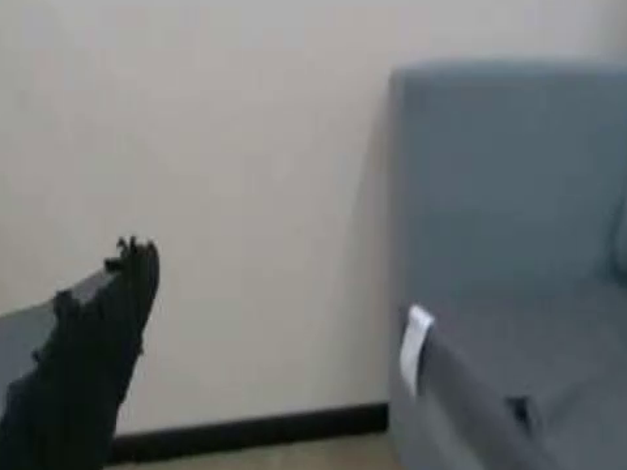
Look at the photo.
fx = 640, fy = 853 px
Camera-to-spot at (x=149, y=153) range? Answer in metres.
1.20 metres

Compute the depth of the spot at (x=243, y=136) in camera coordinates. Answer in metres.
1.22 metres

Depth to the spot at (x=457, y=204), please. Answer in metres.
1.12 metres

